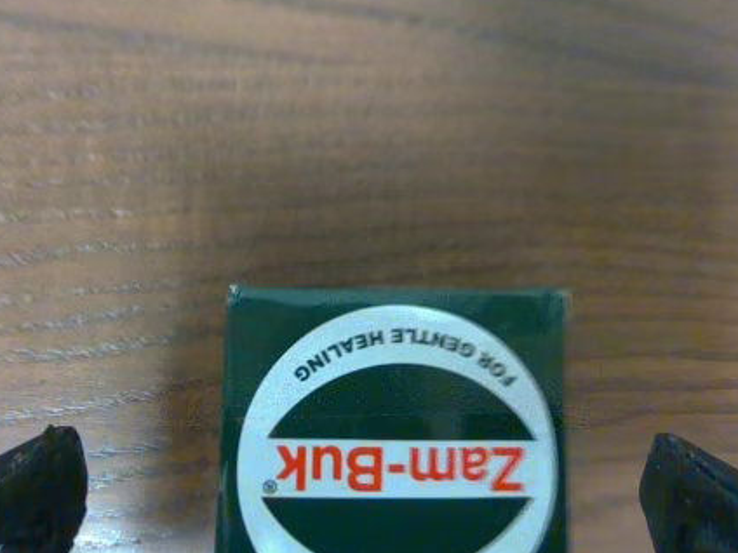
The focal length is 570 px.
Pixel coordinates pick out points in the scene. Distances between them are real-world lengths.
From the spot at [606, 426], how far is the spot at [667, 152]? A rough figure will do.
Answer:
7 centimeters.
From the spot at [460, 324], how far is the spot at [390, 435]? A rough figure will do.
Answer:
2 centimeters.
From the spot at [315, 439], how far is the spot at [322, 512]? A rough figure will do.
Answer:
1 centimeter.
Of the two, the spot at [667, 152] and the spot at [460, 324], which is closest to the camera?
Answer:
The spot at [460, 324].
If I'm looking through this camera, how far away is the spot at [315, 439]? A rough figure will do.
Answer:
9 centimeters.
Who is nearer to the camera, the spot at [606, 426] or the spot at [390, 435]?
Answer:
The spot at [390, 435].
depth of the spot at [509, 202]
A rough figure will do.
Answer:
13 centimeters.
